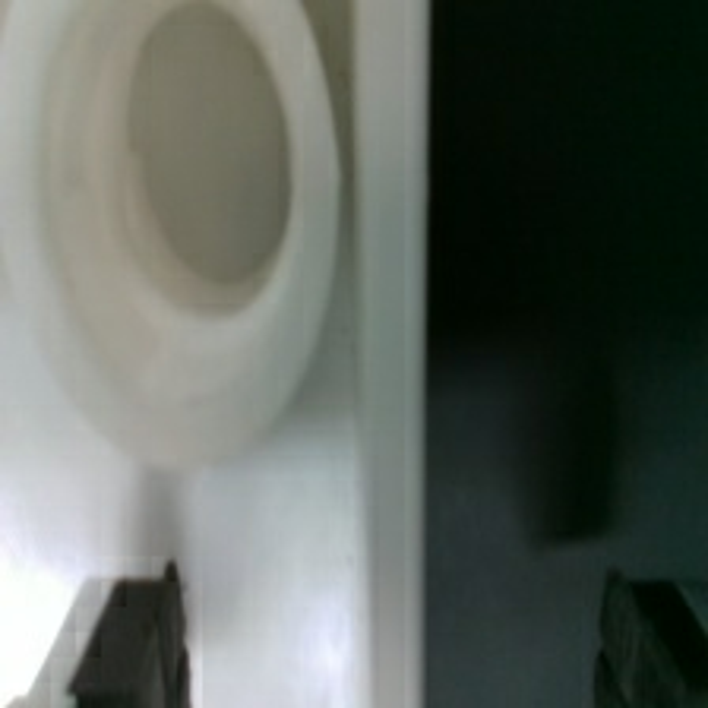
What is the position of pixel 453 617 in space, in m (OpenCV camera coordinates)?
(0.020, 0.032, 0.107)

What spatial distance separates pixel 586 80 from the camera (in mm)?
89

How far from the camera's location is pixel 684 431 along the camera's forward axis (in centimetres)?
10.2

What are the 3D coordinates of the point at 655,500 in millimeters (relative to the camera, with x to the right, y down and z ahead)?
(62, 18, 105)

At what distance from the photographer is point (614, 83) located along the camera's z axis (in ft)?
0.292

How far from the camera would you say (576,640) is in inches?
4.32

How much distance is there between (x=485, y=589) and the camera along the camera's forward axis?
106 mm

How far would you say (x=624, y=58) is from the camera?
8.8cm

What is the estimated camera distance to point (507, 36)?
0.087 metres

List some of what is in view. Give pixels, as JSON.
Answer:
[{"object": "empty socket", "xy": [207, 191]}]

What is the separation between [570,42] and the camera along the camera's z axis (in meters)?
0.088
